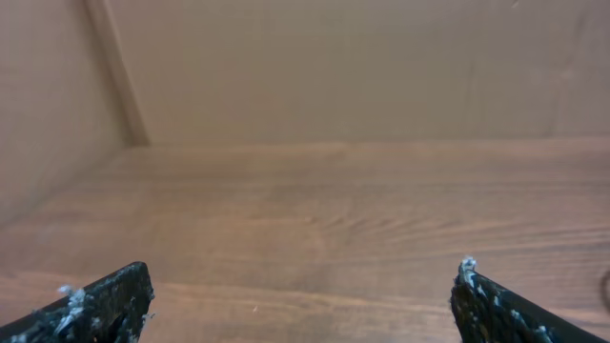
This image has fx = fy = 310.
How far is the spot at (x=215, y=248) to the spot at (x=102, y=81)? (in inches)
Answer:
20.0 inches
What's the camera's distance to the spot at (x=373, y=238)? (in inches)
Answer:
14.3 inches
please estimate depth for the spot at (x=593, y=108)
(in inches)
Answer:
20.6 inches
Determine the additional camera distance of the spot at (x=102, y=81) over the spot at (x=215, y=248). (in inches)
Answer:
10.7 inches
What's the distance from my viewpoint to the spot at (x=218, y=170)? (in inches)
Answer:
22.4 inches
What is the depth value of the spot at (x=564, y=158)? (in inches)
Answer:
18.8 inches
What distance is the spot at (x=278, y=39) from the camera at? (in inches)
Answer:
22.0 inches
